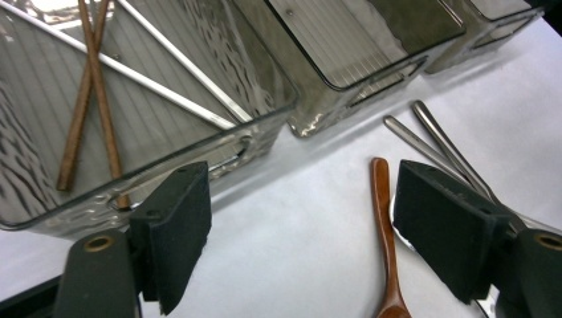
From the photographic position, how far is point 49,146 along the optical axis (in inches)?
7.81

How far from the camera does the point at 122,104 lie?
0.222 metres

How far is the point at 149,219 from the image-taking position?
0.217 ft

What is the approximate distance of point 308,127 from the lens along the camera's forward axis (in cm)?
23.1

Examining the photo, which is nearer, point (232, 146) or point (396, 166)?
point (232, 146)

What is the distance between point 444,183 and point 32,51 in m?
0.291

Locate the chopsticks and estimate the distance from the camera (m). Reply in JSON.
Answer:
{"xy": [89, 86], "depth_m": 0.213}

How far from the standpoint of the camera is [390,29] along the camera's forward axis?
30.8cm

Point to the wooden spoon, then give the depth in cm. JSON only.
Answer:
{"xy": [386, 239], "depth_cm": 22.5}

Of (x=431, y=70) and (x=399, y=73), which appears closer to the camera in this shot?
(x=399, y=73)

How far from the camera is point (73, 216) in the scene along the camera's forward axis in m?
0.133

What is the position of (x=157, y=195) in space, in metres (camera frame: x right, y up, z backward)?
(-0.033, -0.010, -0.077)

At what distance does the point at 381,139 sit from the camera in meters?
0.270

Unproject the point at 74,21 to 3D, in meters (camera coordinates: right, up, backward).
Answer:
(-0.173, 0.115, -0.239)

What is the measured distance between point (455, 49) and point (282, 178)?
21.8 cm

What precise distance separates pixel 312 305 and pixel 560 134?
1.174ft

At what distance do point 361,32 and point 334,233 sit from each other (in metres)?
0.223

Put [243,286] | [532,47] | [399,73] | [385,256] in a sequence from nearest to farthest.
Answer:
[243,286] < [385,256] < [399,73] < [532,47]

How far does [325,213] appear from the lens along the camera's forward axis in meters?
0.230
